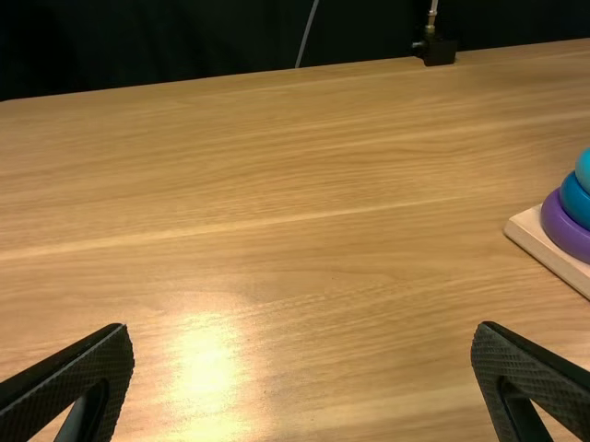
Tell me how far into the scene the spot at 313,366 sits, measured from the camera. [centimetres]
21.6 centimetres.
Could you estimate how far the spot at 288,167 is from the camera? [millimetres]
373 millimetres.
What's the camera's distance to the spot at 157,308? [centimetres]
25.4 centimetres.
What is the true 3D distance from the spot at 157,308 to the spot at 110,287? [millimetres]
46 millimetres.
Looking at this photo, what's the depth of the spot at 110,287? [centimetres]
27.0 centimetres.
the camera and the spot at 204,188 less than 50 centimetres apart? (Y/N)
Y.
